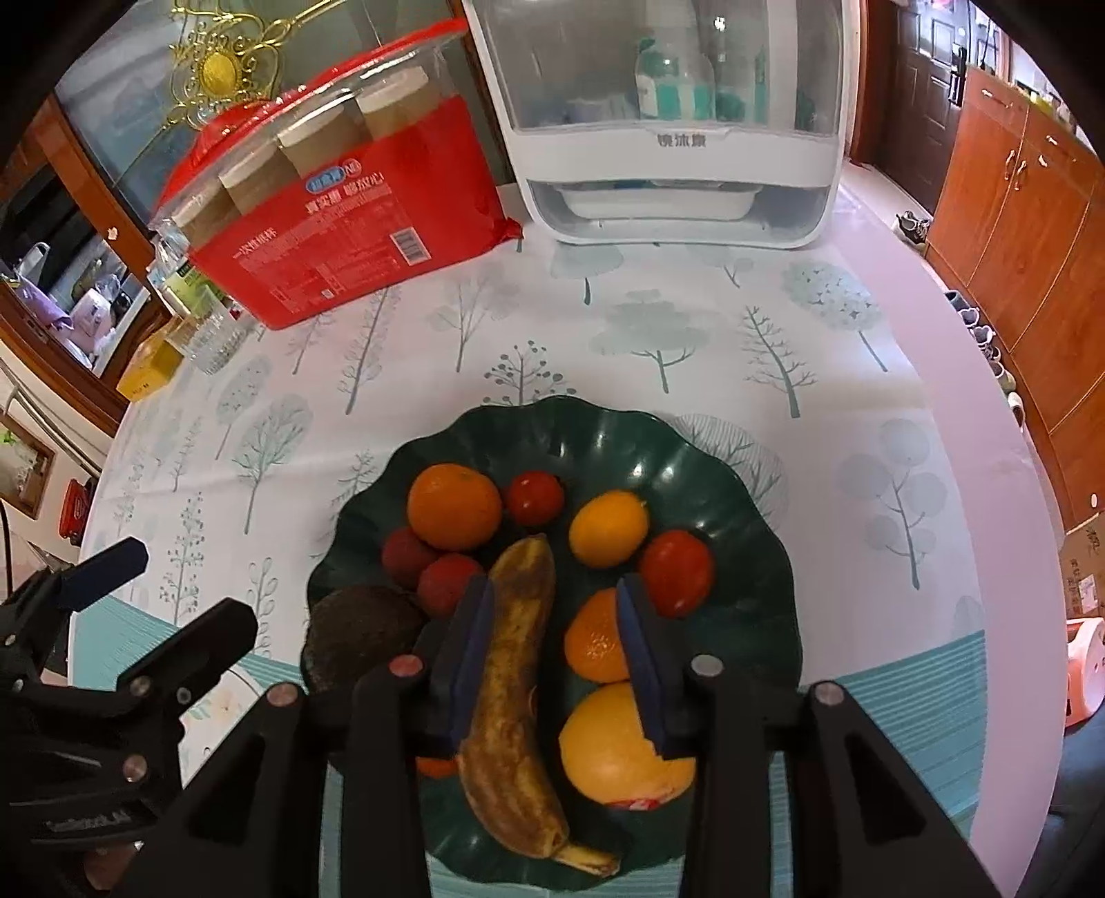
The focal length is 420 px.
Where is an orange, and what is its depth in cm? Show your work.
Pixel: (454, 506)
Edges: (454, 464), (454, 551)
Span in the image = 551 - 464 = 87 px
Actual span: about 4.1 cm
Distance from the camera = focal length * actual span / span in the image = 420 * 4.1 / 87 = 19.8 cm
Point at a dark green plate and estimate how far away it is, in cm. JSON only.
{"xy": [596, 450], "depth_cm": 20.9}
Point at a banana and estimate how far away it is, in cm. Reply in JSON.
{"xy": [504, 778], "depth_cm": 13.3}
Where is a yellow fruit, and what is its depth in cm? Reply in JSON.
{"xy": [608, 756], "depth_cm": 12.3}
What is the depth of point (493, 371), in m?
0.274
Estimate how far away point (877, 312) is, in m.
0.235
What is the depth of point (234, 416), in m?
0.328
